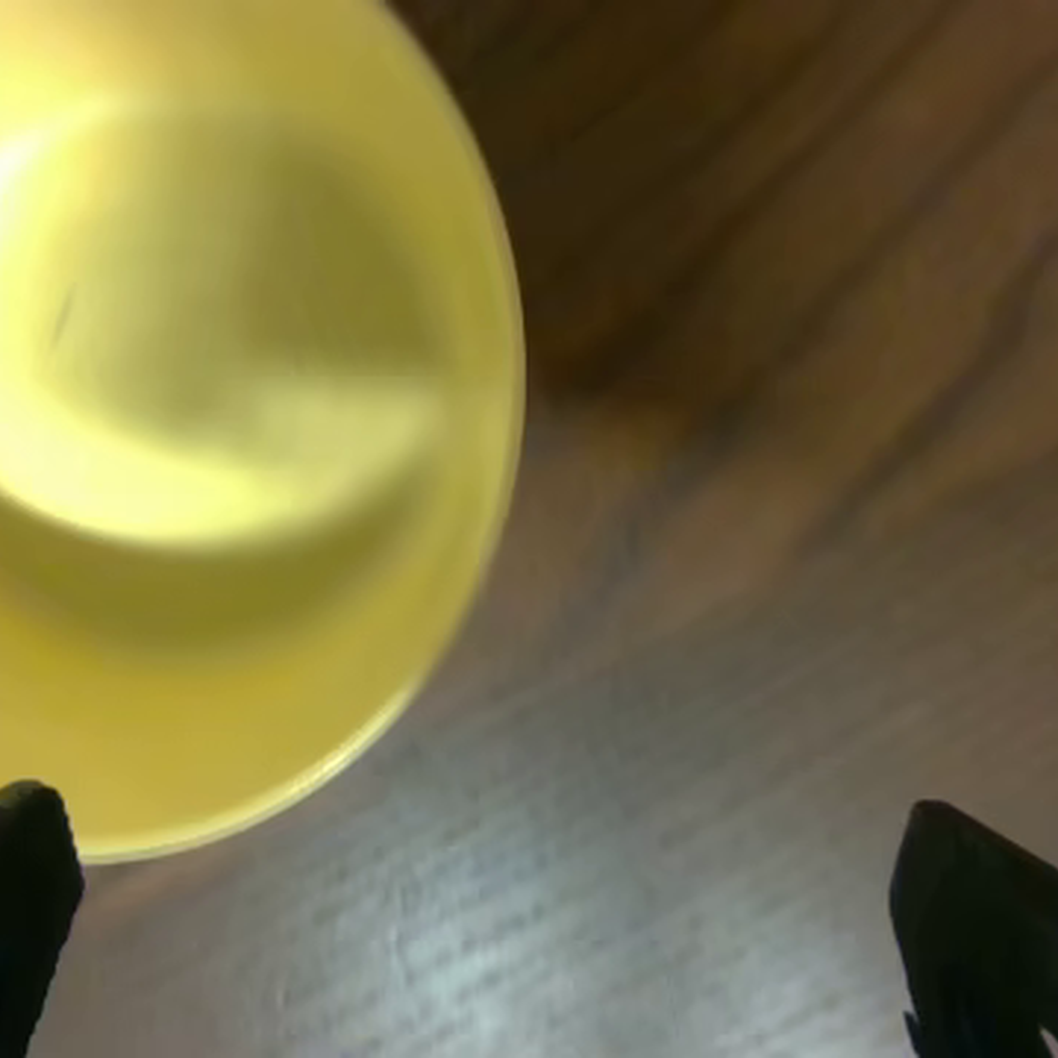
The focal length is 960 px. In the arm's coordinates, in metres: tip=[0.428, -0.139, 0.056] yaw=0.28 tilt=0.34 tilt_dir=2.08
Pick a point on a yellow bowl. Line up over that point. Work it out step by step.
Yellow bowl: at (45, 298)
Where the gripper would land: (503, 697)
Gap right in the image ≈ -0.076 m
Gap up in the image ≈ 0.066 m
Image right, in the arm's axes = (cos(yaw), sin(yaw)) = (cos(0.28), sin(0.28)) = (0.961, 0.276)
Image up, in the arm's axes = (-sin(yaw), cos(yaw)) = (-0.276, 0.961)
Move = gap right × image right + gap up × image up = -0.076 × (0.961, 0.276) + 0.066 × (-0.276, 0.961) = (-0.091, 0.042) m
New position = tip + move = (0.428, -0.139) + (-0.091, 0.042) = (0.337, -0.097) m
Length of the move = √((-0.091)² + 0.042²) = 0.100 m
Lined up to begin with (within 0.02 m)? 0.100 ≥ 0.02, so no
